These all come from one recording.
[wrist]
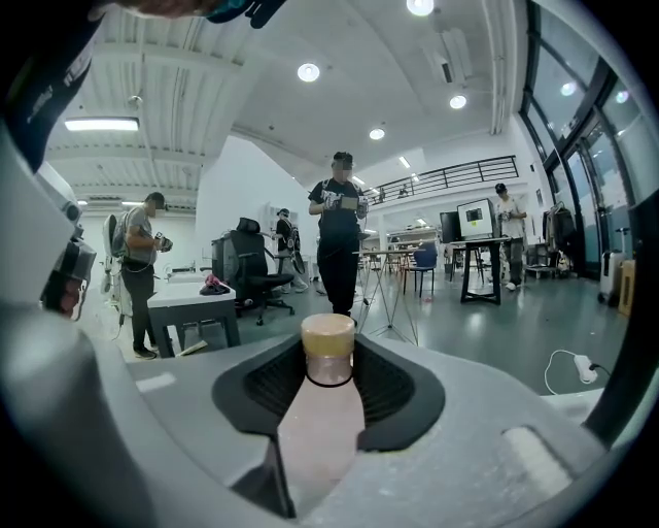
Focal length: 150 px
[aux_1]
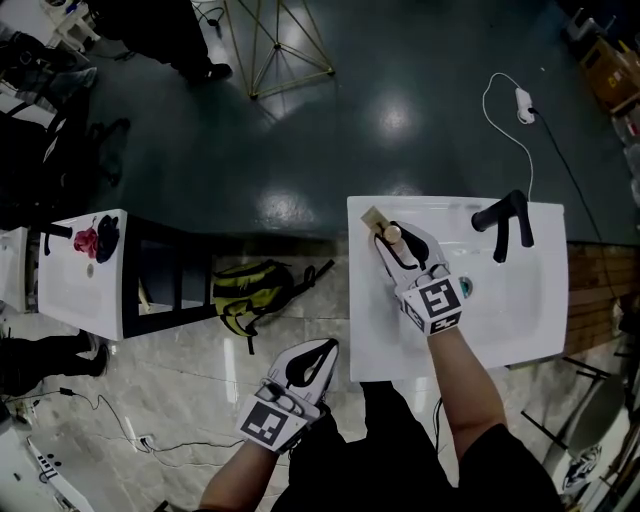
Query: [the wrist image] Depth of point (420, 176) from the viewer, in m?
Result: 5.08
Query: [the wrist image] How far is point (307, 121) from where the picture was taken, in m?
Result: 4.42
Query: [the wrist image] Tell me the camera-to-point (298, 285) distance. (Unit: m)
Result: 3.13
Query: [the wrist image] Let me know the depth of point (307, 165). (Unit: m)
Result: 7.06
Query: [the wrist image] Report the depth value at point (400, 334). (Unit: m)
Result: 1.10
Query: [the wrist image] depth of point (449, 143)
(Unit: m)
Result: 3.93
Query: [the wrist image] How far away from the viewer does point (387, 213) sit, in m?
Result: 5.59
